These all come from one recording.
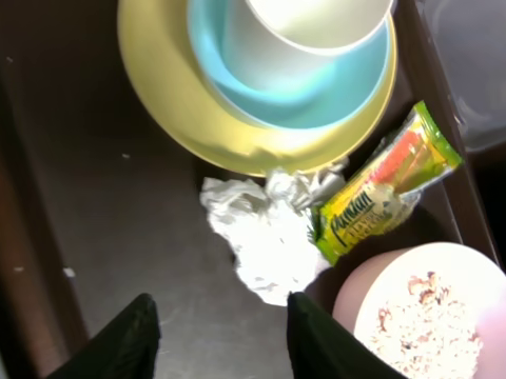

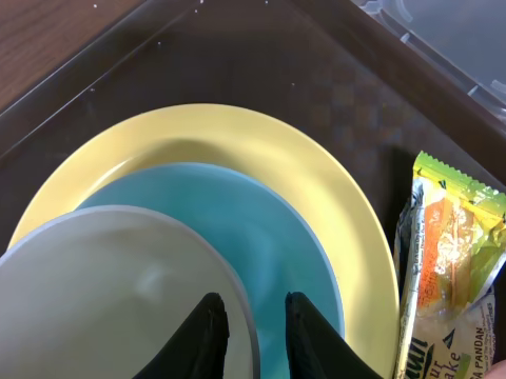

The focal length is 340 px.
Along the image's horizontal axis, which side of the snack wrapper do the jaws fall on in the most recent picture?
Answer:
Left.
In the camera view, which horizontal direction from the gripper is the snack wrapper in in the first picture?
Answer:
Right.
